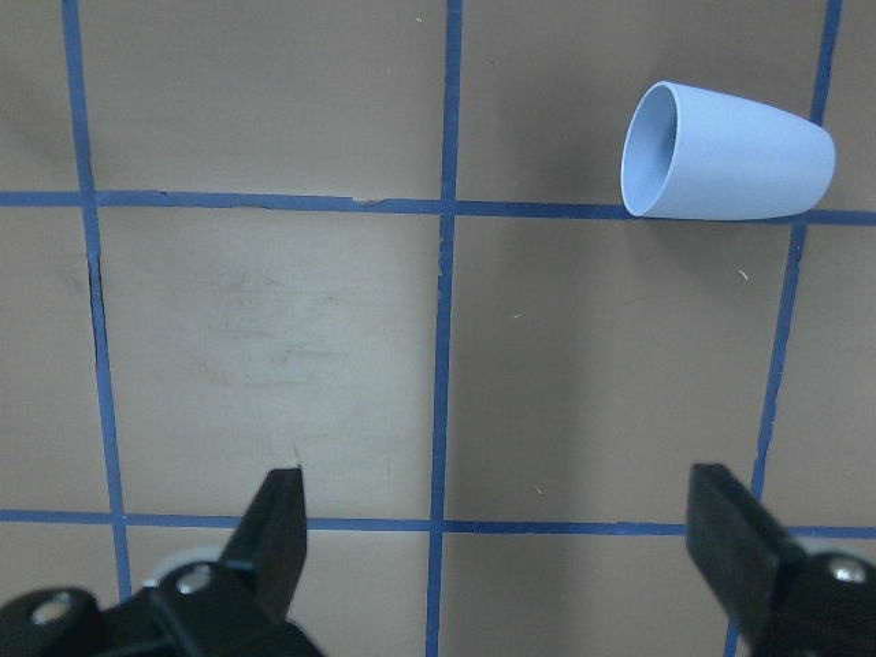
Q: In 3D, how far are the fingertips from the cup? Measure in centimeters. Reply in plain English.
A: Distance is 26.4 centimeters.
